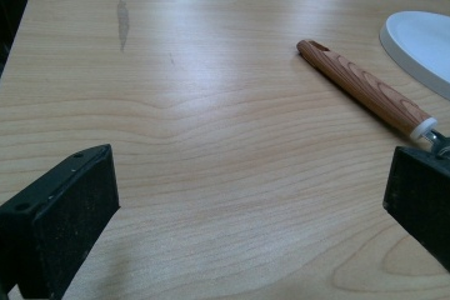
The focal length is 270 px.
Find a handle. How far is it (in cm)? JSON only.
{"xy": [396, 109], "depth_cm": 18.0}
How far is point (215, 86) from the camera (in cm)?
18.9
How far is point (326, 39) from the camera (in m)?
0.270
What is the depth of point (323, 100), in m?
0.200
